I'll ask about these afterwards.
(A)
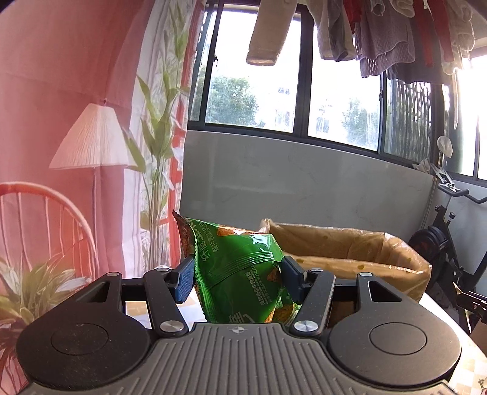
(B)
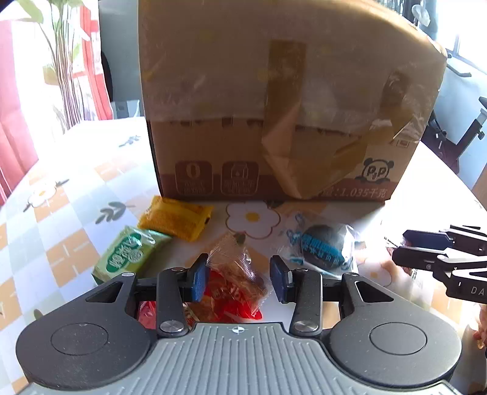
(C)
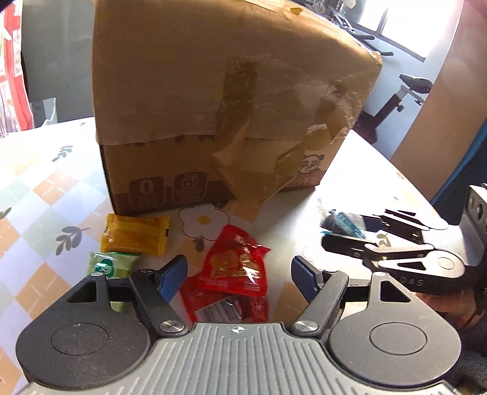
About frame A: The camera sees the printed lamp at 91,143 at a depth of 13 inches.
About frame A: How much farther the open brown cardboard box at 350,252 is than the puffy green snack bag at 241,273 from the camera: 13 inches.
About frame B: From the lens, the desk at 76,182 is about 10 inches away.
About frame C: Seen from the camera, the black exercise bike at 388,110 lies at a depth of 43 inches.
